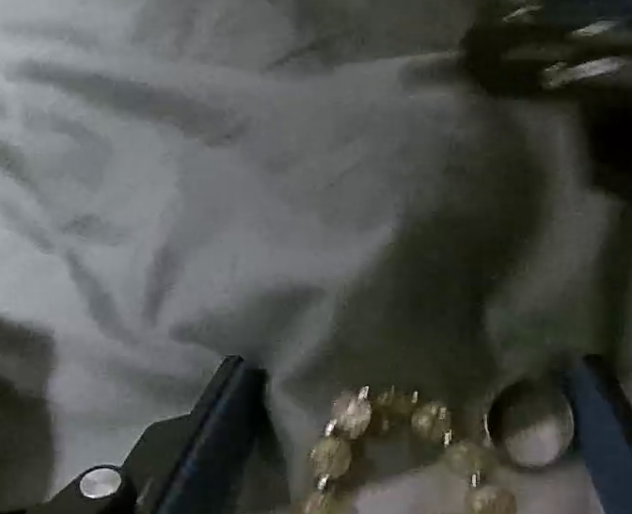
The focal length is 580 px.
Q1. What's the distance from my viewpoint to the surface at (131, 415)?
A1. 11.5 centimetres

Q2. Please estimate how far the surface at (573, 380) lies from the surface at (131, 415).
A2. 9.0 centimetres

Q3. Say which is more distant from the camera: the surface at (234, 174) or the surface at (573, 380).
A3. the surface at (234, 174)

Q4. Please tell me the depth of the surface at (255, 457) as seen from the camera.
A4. 10.9 centimetres

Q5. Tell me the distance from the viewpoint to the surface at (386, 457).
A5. 10.7 centimetres

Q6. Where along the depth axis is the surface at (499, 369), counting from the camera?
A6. 11.3 centimetres

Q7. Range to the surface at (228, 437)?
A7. 10.0 centimetres

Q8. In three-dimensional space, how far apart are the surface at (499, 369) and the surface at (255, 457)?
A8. 5.2 centimetres

